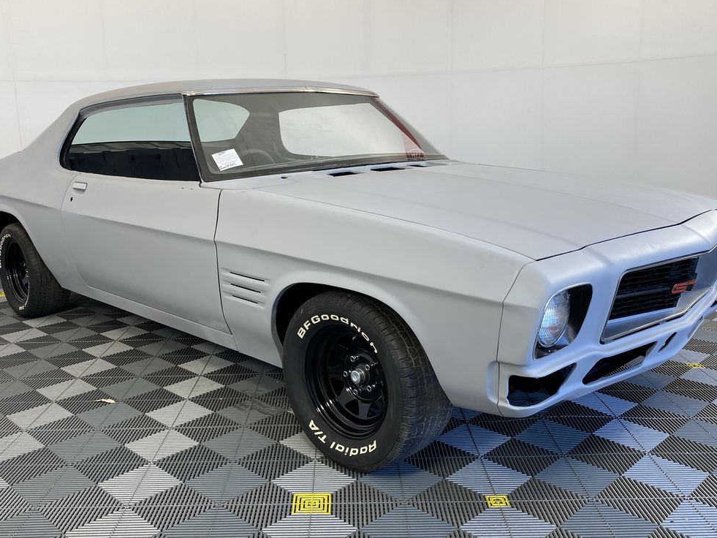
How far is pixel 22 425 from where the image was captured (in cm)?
274

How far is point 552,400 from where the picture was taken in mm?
2001

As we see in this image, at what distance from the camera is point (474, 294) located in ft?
6.13

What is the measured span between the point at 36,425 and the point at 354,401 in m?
1.38

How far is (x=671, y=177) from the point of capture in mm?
6268

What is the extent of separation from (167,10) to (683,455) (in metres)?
6.58

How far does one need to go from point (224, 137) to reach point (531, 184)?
1307 mm

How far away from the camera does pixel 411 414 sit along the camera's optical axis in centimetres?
212

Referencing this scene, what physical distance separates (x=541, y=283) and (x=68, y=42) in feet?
21.1

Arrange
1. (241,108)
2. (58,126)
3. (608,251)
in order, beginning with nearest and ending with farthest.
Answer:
(608,251) < (241,108) < (58,126)

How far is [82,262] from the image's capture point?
3.42 meters

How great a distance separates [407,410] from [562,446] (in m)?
0.80

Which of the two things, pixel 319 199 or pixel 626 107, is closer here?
pixel 319 199

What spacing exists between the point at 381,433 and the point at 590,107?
541 centimetres

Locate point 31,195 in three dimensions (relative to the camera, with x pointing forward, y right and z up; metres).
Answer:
(3.71, -1.86, 0.42)

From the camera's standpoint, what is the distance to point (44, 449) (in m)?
2.55

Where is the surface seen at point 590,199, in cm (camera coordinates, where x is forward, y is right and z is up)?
(245, 84, 25)

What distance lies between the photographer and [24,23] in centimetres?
641

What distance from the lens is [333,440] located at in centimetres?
238

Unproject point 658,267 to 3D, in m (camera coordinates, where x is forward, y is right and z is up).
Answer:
(2.12, 0.94, 0.01)

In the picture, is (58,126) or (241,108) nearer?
(241,108)

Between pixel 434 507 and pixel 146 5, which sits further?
pixel 146 5

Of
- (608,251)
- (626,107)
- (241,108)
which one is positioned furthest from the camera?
(626,107)
